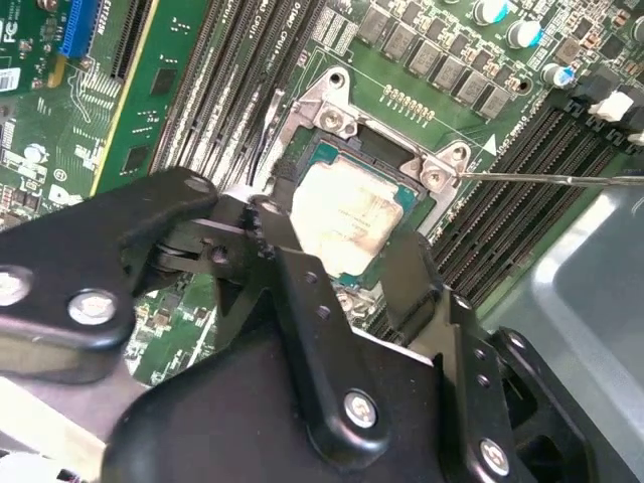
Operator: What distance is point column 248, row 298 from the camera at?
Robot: About 97 mm
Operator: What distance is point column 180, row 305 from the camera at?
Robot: About 196 mm
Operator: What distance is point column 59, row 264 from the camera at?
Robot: About 62 mm
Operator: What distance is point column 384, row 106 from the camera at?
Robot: About 150 mm
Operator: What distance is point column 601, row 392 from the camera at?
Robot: About 133 mm
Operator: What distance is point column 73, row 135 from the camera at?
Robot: About 157 mm
